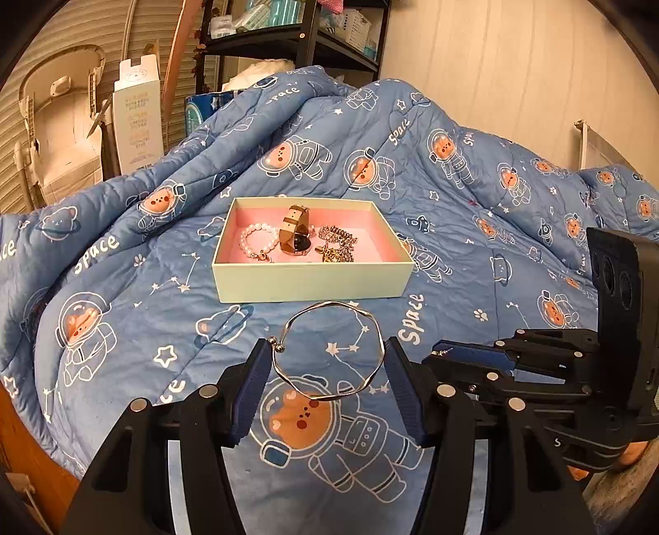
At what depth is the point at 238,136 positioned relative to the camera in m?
0.330

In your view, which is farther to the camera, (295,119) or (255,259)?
(295,119)

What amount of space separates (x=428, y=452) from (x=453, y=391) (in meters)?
0.124

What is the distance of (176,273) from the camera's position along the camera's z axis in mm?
247

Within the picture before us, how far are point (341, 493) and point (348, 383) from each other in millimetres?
91

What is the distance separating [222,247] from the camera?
0.244 m

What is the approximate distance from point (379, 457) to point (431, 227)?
386 millimetres

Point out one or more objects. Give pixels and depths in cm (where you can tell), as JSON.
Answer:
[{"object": "brown-strap watch", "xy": [295, 235]}, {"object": "blue space-bear quilt", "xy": [474, 231], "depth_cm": 43.3}, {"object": "folded seat", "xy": [62, 136]}, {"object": "pale green box", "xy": [313, 282], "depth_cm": 23.7}, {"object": "white carton", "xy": [138, 124], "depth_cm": 35.4}, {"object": "thin silver bangle", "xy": [330, 350]}]

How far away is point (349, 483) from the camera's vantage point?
126 mm

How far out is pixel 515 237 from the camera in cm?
45.4

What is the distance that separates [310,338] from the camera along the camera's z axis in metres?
0.221

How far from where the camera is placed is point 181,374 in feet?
0.549

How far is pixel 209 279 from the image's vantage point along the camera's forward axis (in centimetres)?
25.2

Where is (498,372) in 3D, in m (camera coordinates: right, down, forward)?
(0.095, 0.053, 0.111)

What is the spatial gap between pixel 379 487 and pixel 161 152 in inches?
26.94

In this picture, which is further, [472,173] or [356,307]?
[472,173]

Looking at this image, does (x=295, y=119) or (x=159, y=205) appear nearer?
(x=159, y=205)

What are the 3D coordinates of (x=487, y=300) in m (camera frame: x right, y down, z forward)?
(0.217, 0.031, 0.296)
